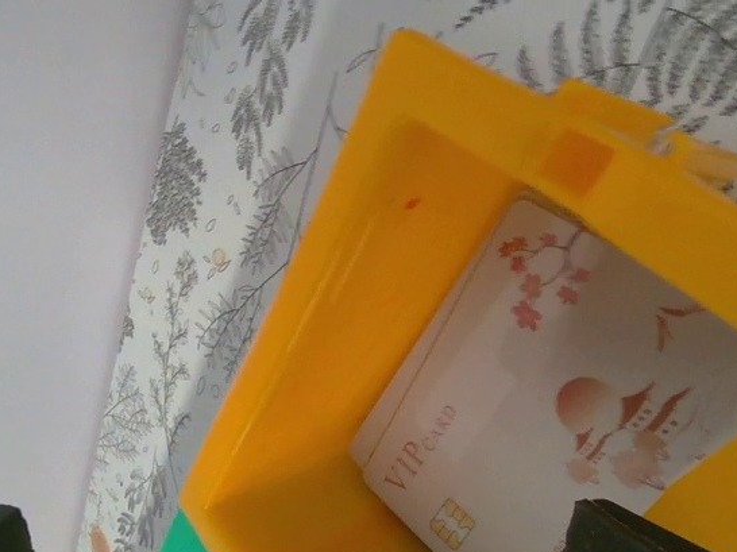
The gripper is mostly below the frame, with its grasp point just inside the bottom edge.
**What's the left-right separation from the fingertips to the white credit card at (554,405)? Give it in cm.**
Right: 5.2 cm

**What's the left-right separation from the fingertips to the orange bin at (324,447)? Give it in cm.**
Right: 0.5 cm

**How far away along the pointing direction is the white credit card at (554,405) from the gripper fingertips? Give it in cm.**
3.1 cm

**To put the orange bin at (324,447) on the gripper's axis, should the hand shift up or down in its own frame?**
Down

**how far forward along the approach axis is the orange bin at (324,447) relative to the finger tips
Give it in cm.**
5.2 cm

